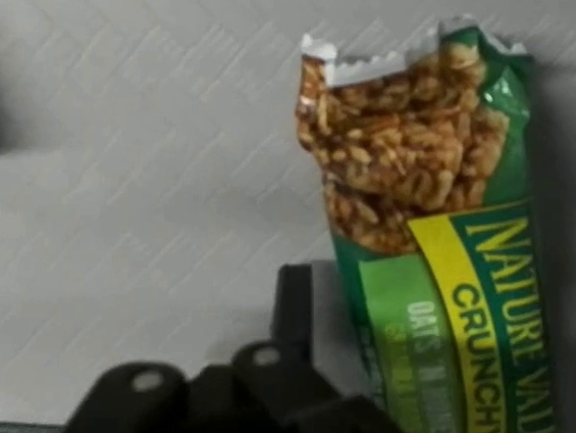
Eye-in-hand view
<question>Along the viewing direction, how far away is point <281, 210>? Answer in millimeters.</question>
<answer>around 172 millimetres</answer>
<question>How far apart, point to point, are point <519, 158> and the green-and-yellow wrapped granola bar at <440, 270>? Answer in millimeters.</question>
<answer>around 26 millimetres</answer>
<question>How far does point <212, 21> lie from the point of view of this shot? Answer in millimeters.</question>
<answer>around 160 millimetres</answer>
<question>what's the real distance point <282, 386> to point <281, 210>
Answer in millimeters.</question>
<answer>around 65 millimetres</answer>
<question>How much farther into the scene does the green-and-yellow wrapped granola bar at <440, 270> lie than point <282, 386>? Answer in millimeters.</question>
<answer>around 33 millimetres</answer>
